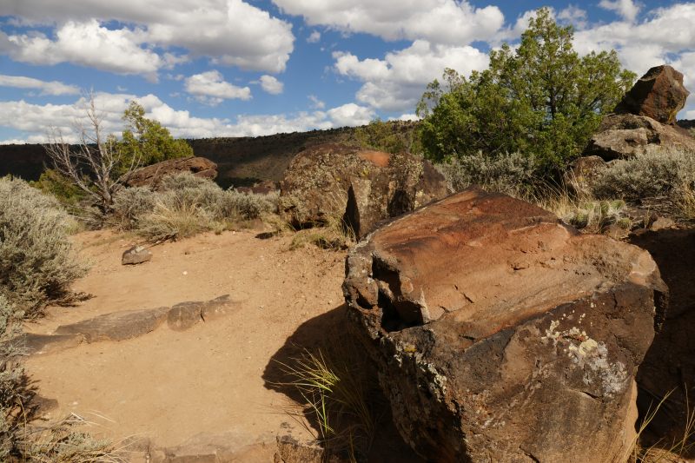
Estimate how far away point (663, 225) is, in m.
4.371
